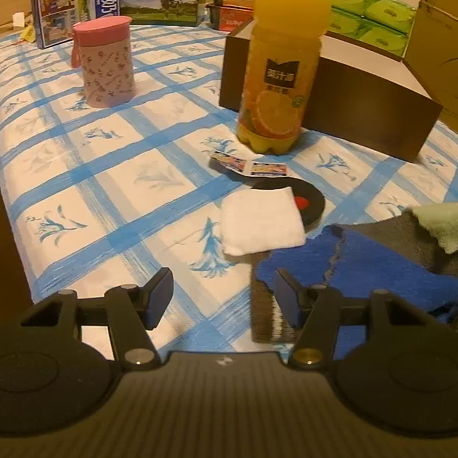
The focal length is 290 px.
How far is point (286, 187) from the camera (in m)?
0.289
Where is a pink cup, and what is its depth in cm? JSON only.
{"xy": [102, 48], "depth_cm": 34.8}
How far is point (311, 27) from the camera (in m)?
0.258
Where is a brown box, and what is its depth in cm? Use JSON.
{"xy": [366, 99], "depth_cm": 35.7}
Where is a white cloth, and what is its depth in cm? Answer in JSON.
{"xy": [258, 219], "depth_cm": 25.9}
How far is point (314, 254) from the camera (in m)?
0.224
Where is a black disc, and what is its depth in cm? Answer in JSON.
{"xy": [301, 188], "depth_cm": 30.4}
